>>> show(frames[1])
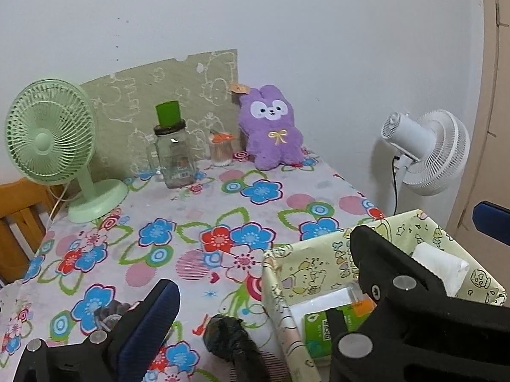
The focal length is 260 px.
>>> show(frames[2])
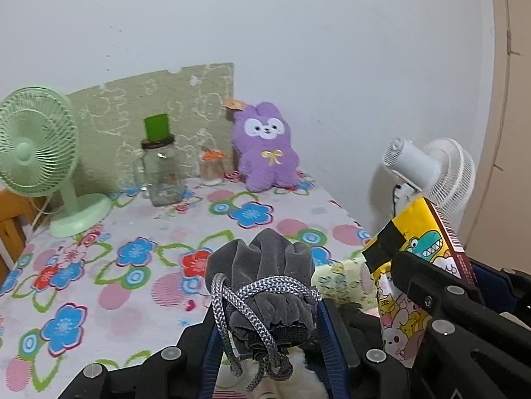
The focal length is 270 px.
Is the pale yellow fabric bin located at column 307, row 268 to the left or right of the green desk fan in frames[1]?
Right
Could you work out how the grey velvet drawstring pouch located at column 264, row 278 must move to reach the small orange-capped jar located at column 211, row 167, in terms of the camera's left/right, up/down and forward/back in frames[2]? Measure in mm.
132 mm left, 170 mm up and 485 mm forward
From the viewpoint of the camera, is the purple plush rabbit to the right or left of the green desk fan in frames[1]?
Right
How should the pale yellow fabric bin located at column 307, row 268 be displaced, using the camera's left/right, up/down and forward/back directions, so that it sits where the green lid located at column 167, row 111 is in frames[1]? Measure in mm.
264 mm left, 264 mm up and 218 mm forward
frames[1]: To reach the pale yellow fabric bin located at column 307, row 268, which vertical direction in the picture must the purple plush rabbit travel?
Down
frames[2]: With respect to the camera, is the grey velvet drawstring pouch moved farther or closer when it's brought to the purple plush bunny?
Farther
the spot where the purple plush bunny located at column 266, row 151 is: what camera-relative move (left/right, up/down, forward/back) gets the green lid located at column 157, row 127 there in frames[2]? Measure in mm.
215 mm right, 33 mm down and 96 mm forward
